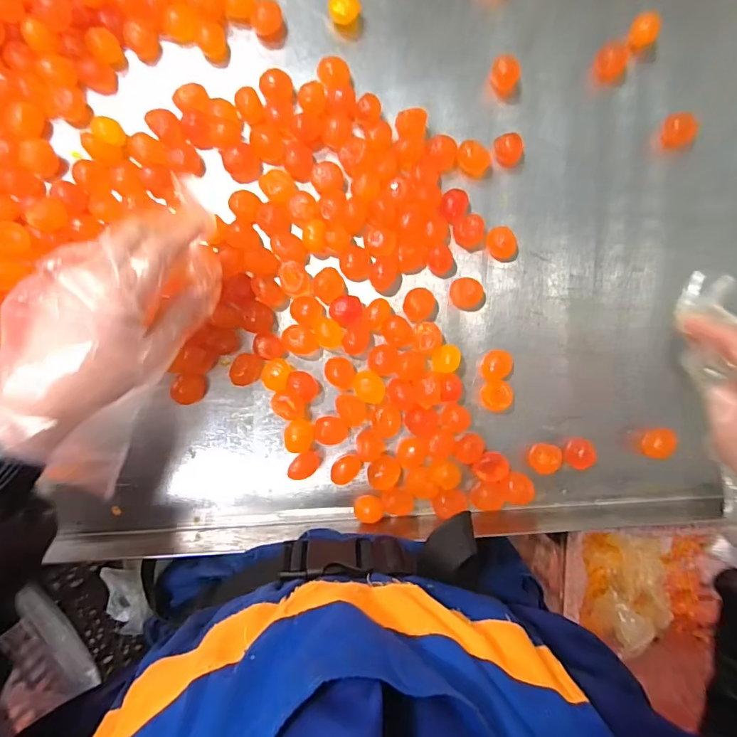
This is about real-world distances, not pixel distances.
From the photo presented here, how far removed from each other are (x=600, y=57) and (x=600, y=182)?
10.1cm

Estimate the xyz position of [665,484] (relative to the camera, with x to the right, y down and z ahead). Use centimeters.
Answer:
(24.4, 9.6, 38.1)

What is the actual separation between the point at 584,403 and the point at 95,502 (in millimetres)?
415

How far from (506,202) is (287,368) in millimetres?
227

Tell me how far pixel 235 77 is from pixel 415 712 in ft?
1.441

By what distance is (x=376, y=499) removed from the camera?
1.188 ft

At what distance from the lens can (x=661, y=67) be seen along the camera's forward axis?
394 mm

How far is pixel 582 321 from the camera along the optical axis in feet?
1.276

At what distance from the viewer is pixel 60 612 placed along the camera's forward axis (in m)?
0.687

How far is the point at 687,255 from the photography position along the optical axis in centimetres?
39.7

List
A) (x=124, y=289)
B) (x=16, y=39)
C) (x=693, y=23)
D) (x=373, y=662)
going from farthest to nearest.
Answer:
(x=693, y=23)
(x=16, y=39)
(x=124, y=289)
(x=373, y=662)

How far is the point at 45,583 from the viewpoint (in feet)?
2.228

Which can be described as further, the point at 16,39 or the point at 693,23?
the point at 693,23

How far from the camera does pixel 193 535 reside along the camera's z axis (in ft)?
1.210

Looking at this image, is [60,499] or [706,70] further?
[706,70]

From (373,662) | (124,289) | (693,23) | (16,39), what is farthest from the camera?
(693,23)

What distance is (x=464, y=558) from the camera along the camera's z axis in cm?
25.5

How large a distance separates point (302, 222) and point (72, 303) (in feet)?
0.588

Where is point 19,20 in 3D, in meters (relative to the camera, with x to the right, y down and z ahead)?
(-0.259, -0.258, 0.344)

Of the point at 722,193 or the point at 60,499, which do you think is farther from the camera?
the point at 722,193

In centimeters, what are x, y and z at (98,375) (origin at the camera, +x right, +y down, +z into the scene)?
(-14.4, 0.4, 24.7)

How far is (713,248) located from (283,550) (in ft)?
1.403

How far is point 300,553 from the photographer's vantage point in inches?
11.87
